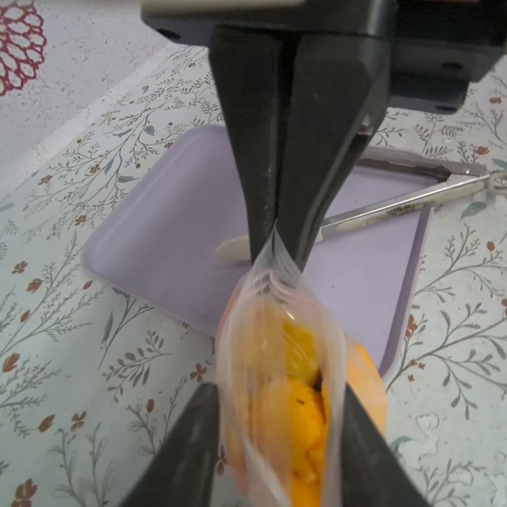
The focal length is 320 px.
[request] Along the approach direction, how far is the lavender tray at [167, 239] past the fingertips?
[reply] 8.3 in along the approach axis.
[request] depth from camera for the orange cookies at [299, 419]
[reply] The depth is 3.3 in.
[request] How should I move, left or right, to get my gripper in line with the lavender tray at [167, 239]?
[reply] The answer is left.
[request] What is the lateral distance, with direction, from the gripper tips to the orange cookies at [299, 419]?
[reply] Best guess: 0.2 in to the right.
